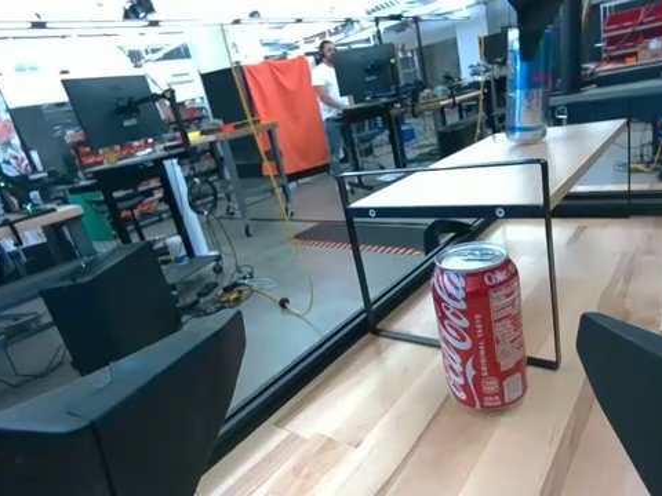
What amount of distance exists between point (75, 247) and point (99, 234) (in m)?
0.906

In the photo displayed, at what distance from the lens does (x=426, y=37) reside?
4.345 m

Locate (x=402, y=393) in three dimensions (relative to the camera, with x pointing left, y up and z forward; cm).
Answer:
(-6.3, -12.9, 38.9)

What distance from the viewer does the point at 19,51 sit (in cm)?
405.9

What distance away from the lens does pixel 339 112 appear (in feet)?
15.745

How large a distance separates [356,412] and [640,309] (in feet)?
0.969

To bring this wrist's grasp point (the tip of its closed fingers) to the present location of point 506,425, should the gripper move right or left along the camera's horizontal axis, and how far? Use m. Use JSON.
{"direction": "right", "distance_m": 0.111}

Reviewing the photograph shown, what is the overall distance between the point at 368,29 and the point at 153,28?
214.2 centimetres

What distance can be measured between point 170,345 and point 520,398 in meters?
0.322

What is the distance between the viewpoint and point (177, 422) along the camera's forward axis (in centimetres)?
7.8

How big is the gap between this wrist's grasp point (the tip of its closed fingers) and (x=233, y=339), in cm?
4.2

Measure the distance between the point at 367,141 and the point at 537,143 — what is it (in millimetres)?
4792

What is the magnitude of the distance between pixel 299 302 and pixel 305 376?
2.327 metres

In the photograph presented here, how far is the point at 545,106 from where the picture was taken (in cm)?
55.6

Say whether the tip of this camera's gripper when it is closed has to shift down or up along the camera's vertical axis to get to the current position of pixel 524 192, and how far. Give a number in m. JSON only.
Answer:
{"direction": "up", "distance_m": 0.066}

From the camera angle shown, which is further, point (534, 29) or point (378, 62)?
point (378, 62)

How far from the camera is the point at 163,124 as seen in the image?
330.1 centimetres

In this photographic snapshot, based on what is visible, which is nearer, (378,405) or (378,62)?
(378,405)

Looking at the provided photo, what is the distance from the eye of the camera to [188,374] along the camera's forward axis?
8.1cm

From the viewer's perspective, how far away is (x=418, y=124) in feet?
16.082

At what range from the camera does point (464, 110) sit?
13.495 ft

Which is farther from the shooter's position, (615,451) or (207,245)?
(207,245)

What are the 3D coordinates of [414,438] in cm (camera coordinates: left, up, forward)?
(-6.4, -14.6, 33.4)

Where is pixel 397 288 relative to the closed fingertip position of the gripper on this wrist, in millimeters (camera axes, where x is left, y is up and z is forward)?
(-63, -30, 439)

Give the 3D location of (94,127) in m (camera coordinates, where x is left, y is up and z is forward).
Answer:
(1.411, 0.724, 2.811)

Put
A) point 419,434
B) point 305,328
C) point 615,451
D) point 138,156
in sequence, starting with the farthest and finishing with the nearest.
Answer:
1. point 138,156
2. point 305,328
3. point 419,434
4. point 615,451

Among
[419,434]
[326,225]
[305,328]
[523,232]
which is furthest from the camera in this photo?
[326,225]
